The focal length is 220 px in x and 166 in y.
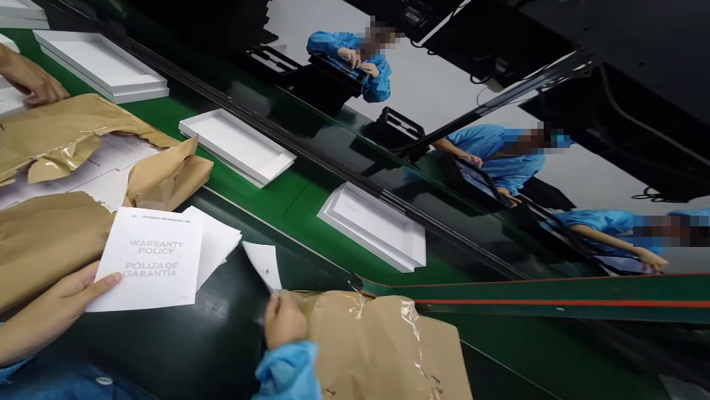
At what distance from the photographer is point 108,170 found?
0.25 metres

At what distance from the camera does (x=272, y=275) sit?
459mm

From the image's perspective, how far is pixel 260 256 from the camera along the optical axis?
436 millimetres

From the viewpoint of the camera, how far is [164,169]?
24.2cm

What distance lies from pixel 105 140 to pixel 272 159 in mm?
396

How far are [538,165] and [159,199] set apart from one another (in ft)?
7.07

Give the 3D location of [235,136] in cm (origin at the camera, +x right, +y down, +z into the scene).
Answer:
(-31.7, -24.4, 55.1)

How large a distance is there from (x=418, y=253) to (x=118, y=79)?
40.78 inches

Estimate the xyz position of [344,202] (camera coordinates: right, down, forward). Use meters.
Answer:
(-0.030, 0.011, 0.714)

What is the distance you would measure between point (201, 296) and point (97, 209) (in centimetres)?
27.8

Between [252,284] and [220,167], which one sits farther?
[220,167]

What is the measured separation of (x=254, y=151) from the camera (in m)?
0.56

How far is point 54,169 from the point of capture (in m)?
0.16

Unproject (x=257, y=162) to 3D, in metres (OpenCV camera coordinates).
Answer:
(-0.237, -0.131, 0.538)

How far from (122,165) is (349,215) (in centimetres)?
57.8

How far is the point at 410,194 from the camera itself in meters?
2.05

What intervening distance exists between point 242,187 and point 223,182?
5.7 cm

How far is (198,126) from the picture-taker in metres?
0.48

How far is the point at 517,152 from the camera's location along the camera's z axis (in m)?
1.85
